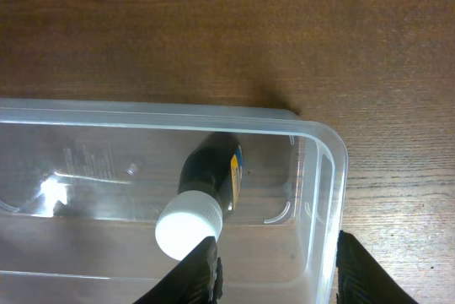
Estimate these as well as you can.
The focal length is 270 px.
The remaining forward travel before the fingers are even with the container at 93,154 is 14.7 cm.
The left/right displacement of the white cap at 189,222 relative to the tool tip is 3.8 cm to the left.
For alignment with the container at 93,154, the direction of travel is left.
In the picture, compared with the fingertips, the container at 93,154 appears higher.
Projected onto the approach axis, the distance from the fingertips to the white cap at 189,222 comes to 3.5 cm.
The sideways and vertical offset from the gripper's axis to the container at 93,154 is 15.5 cm to the left and 3.3 cm down.
